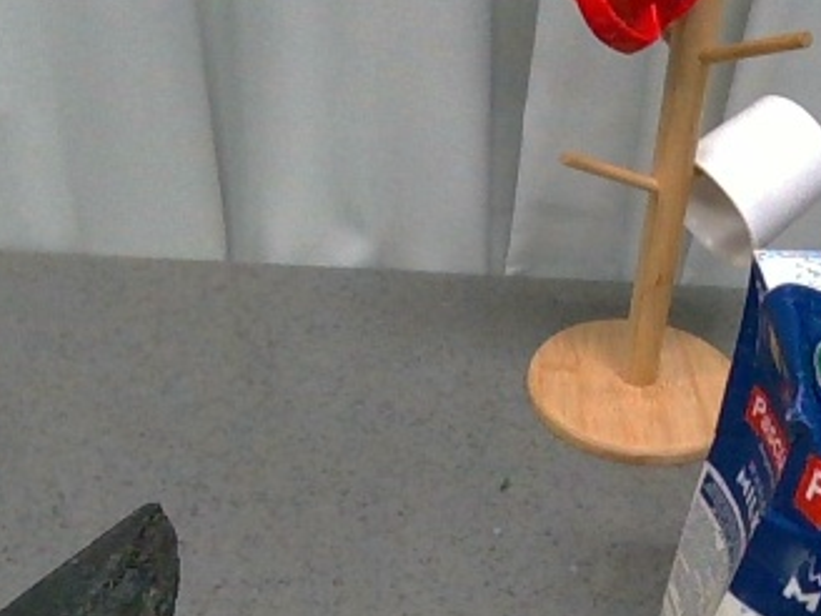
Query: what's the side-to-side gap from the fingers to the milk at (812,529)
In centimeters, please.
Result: Right by 8.4 cm.
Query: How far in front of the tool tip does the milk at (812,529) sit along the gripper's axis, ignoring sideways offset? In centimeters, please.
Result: About 14.8 cm.
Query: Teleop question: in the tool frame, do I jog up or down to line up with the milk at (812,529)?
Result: Down.
